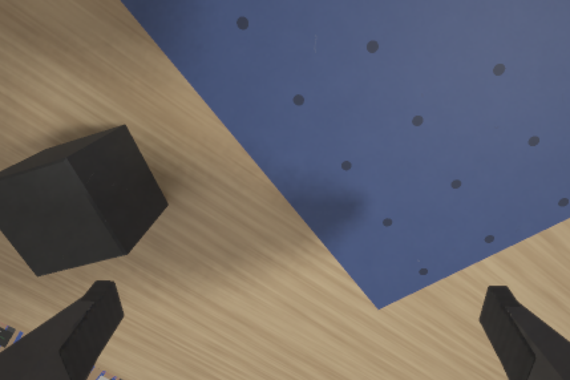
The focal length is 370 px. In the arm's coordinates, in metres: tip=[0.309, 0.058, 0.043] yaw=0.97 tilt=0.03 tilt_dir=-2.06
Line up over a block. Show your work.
Block: at (75, 201)
Spot straight below the gripper: (312, 193)
Offset right in the picture ~ -0.074 m
Offset up in the picture ~ 0.014 m (as if seen from straight overhead; perspective puts the point's pixel below the landing spot)
Picture right, in the arm's axes = (cos(yaw), sin(yaw)) = (cos(0.97), sin(0.97)) = (0.565, 0.825)
Picture up, in the arm's axes = (-sin(yaw), cos(yaw)) = (-0.825, 0.565)
Move = offset right * picture right + offset up * picture up = -0.074 * (0.565, 0.825) + 0.014 * (-0.825, 0.565) = (-0.053, -0.053) m
New position = tip + move = (0.309, 0.058) + (-0.053, -0.053) = (0.256, 0.005) m
Length of the move = sqrt((-0.053)**2 + (-0.053)**2) = 0.075 m
Already lined up (within 0.02 m)? 0.075 >= 0.02, so no
